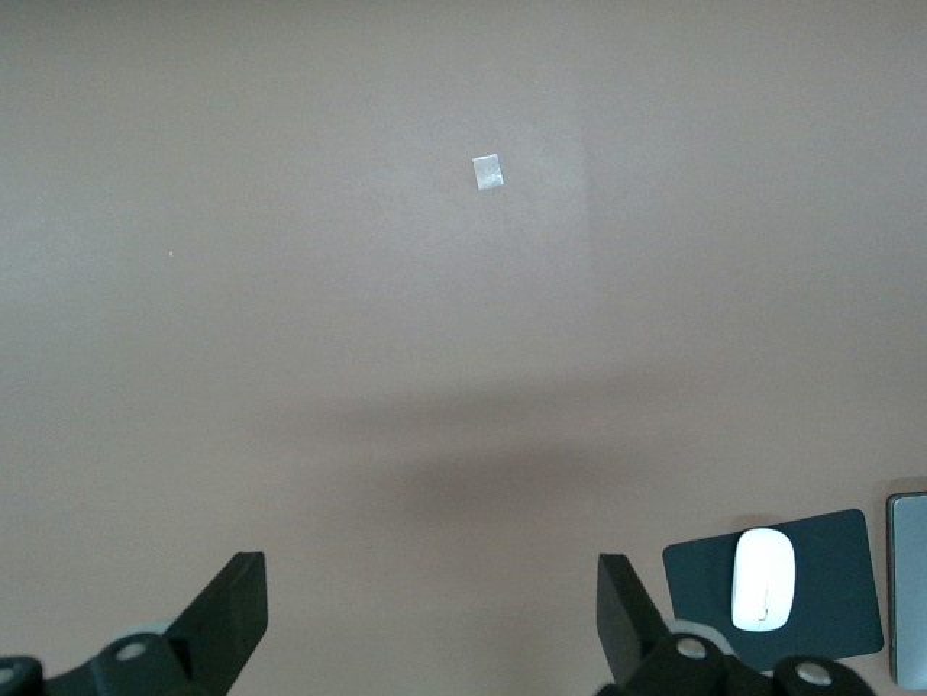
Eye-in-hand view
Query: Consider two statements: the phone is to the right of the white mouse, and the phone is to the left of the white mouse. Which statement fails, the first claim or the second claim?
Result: the second claim
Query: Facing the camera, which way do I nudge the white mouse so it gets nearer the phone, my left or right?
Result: left
